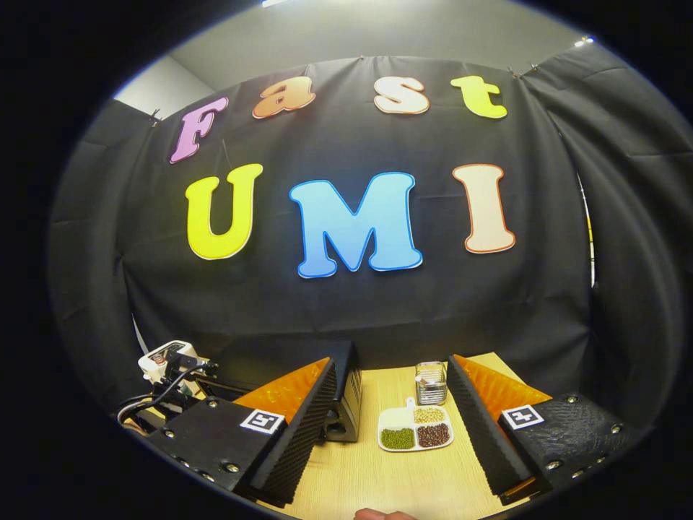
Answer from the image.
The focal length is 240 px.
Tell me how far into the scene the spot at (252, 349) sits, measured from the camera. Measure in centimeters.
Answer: Maybe 50.2 centimeters.
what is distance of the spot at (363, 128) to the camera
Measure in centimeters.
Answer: The camera is 56.9 centimeters from the spot at (363, 128).
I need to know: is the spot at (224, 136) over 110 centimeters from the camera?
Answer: nope
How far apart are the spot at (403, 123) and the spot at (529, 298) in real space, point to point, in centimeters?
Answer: The distance is about 71.8 centimeters.
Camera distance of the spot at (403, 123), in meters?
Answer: I'd estimate 0.555 meters.
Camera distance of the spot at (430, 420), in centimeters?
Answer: Maybe 35.3 centimeters.
